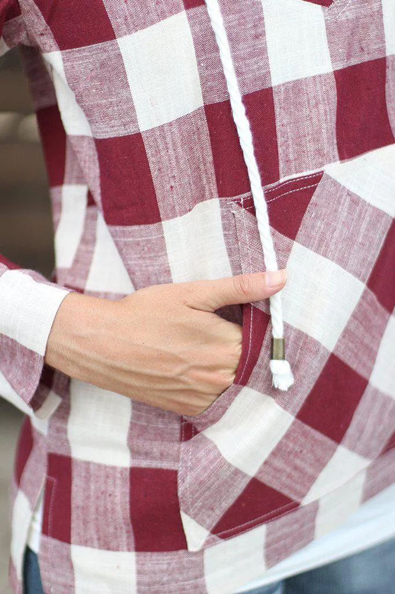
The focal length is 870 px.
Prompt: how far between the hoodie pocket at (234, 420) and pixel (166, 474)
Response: 53 millimeters

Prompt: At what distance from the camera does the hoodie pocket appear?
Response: 510 millimeters

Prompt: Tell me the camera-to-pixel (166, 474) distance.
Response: 520 millimeters

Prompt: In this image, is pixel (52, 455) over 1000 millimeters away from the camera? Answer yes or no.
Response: No

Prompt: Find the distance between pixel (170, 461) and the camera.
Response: 521 millimeters

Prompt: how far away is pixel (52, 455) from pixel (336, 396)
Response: 181 millimeters

